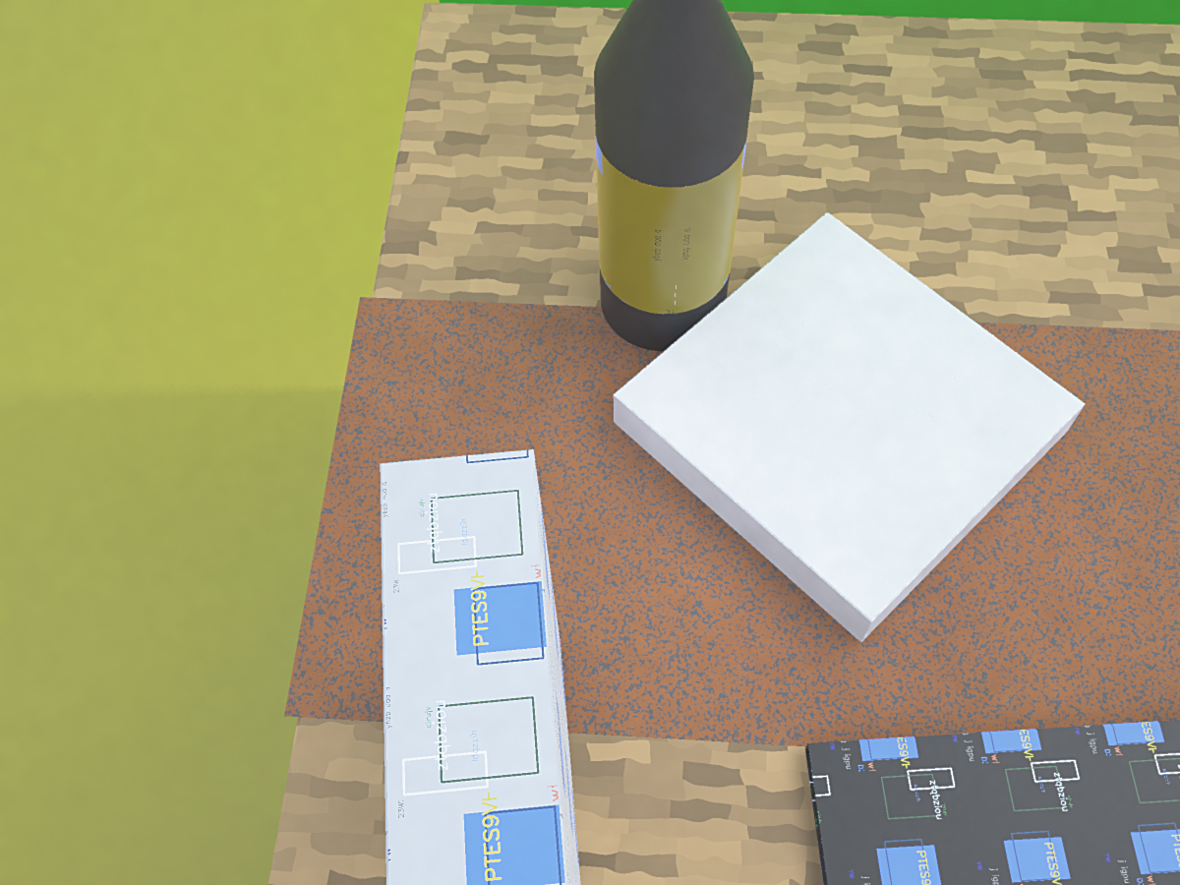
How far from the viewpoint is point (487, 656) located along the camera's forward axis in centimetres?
42.6

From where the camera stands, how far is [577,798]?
0.624m

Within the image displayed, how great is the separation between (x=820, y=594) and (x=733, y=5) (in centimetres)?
52.7

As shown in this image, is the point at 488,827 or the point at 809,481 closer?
the point at 488,827

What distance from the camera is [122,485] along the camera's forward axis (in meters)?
1.511

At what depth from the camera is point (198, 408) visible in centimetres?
155.8

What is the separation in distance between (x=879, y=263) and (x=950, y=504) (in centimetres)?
15.6

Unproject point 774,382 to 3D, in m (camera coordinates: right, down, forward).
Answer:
(0.102, -0.033, 0.694)

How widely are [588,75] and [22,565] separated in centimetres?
98.5

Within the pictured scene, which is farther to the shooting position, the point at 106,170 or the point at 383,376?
the point at 106,170

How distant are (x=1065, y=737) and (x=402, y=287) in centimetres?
44.9

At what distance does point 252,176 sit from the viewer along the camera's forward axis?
1728 millimetres

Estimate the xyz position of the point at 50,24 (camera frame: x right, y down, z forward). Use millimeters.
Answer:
(-802, -622, 1873)

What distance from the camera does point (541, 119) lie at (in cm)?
83.0

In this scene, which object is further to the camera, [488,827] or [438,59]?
[438,59]

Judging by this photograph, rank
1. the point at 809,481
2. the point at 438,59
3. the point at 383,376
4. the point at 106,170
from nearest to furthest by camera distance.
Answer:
the point at 809,481 < the point at 383,376 < the point at 438,59 < the point at 106,170

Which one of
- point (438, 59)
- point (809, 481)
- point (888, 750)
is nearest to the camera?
point (888, 750)

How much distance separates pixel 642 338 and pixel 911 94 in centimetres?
26.6

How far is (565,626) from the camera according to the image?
2.184ft

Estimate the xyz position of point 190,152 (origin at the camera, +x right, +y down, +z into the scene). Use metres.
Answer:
(-0.555, -0.402, 1.750)

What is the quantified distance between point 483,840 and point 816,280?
42.6 centimetres

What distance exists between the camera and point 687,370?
699 mm

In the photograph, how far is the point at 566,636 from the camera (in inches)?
26.11
